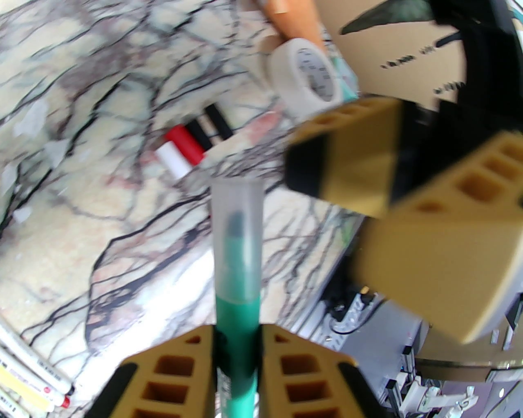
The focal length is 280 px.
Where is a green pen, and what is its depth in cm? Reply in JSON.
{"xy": [237, 209], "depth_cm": 7.2}
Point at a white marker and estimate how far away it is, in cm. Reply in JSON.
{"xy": [46, 369], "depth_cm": 14.0}
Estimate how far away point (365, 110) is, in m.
0.095
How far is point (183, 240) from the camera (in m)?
0.232
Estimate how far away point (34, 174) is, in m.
0.160
